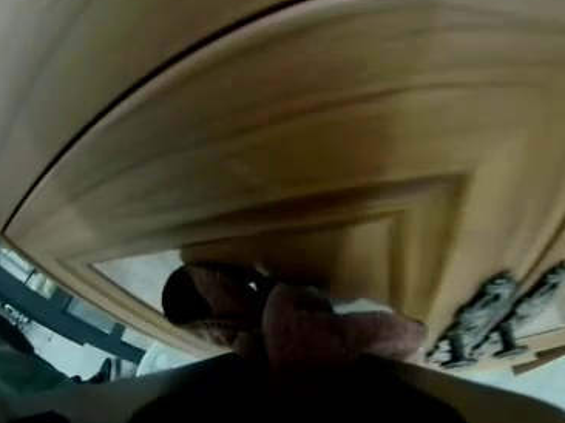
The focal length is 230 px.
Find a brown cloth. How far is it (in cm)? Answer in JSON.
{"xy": [286, 326], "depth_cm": 9.3}
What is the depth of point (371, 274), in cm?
8.3
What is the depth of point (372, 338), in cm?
9.6
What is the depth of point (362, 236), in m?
0.068
